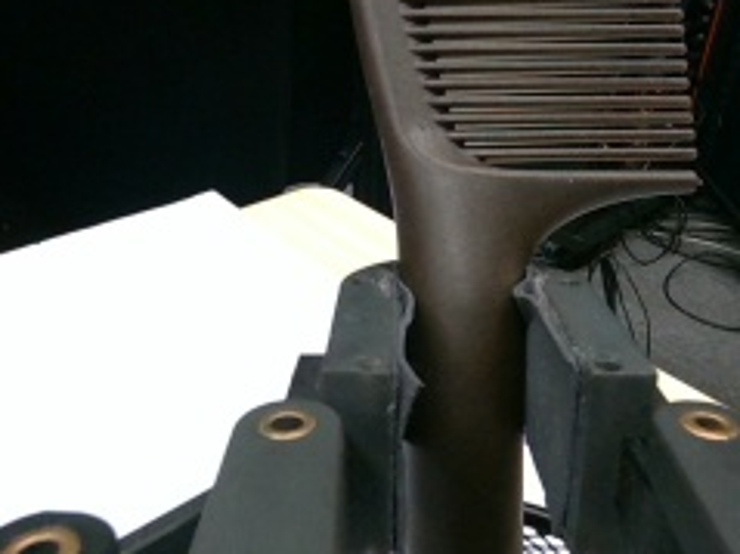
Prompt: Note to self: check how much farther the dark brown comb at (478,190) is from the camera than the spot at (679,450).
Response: Estimated 2.6 centimeters.

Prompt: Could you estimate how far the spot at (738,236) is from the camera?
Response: Its depth is about 170.0 centimeters.

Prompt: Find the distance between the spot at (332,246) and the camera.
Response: Around 45.6 centimeters.

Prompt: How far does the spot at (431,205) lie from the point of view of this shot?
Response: About 9.0 centimeters from the camera.

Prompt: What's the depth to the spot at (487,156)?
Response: Depth: 9.2 centimeters.

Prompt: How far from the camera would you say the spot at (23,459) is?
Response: It's roughly 28.0 centimeters from the lens.

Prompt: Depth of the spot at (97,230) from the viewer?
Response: Depth: 43.3 centimeters.

